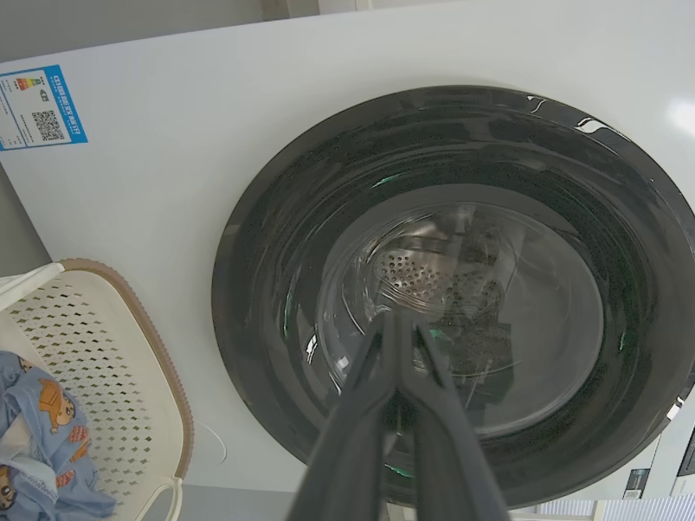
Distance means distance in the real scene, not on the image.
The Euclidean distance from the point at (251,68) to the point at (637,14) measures 27.2 centimetres.
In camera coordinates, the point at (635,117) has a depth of 28.3 centimetres.
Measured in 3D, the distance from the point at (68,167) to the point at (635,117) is 46.7 centimetres.
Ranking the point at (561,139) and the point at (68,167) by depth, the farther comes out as the point at (68,167).
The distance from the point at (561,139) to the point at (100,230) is 41.4 centimetres.
